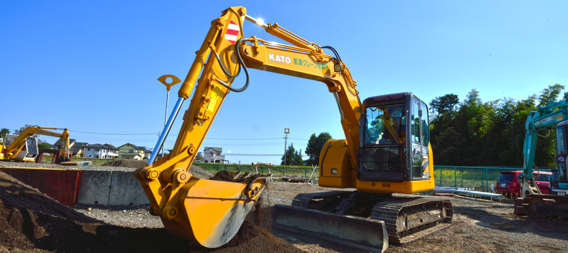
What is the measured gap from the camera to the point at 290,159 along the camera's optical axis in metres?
72.0

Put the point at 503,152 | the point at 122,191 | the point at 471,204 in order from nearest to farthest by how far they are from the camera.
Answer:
the point at 122,191, the point at 471,204, the point at 503,152

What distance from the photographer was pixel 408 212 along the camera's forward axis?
6508 mm

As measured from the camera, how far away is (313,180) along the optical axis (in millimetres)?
25516

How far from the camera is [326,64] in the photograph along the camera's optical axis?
6.50 m

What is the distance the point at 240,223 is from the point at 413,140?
388cm

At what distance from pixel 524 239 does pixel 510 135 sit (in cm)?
3715

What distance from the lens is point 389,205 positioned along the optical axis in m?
6.09

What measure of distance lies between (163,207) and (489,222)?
906 cm

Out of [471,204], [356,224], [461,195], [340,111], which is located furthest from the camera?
[461,195]

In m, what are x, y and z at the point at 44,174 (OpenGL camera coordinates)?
(-5.86, -1.18, -7.77)

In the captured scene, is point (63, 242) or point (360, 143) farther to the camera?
point (360, 143)

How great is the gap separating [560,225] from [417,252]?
20.1ft

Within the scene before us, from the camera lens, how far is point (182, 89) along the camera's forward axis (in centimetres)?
429

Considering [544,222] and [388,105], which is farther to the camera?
[544,222]

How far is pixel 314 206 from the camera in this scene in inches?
292

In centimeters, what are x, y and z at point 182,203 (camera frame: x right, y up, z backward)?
(-116, -88, -364)

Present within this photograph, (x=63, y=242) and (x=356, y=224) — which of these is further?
(x=356, y=224)

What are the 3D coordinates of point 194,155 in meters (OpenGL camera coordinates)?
(-1.20, -0.39, -4.22)

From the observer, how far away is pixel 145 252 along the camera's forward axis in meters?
4.03

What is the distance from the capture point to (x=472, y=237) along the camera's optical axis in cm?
689

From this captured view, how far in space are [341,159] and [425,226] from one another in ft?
8.41

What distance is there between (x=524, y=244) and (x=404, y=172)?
3.06 meters
